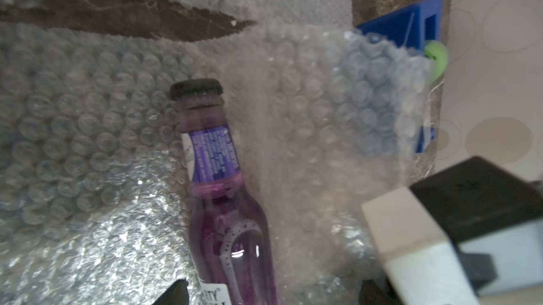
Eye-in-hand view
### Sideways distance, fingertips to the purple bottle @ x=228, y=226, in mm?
25 millimeters to the left, roughly.

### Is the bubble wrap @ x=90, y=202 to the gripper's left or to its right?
Left, no doubt.

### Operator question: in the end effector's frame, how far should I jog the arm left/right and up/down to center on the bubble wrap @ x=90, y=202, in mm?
It's 104 millimeters to the left and 24 millimeters up in the gripper's frame.

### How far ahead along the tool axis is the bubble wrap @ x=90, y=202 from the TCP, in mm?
Close to 34 millimeters.

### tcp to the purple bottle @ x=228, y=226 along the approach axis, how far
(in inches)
The purple bottle @ x=228, y=226: 1.1 inches.

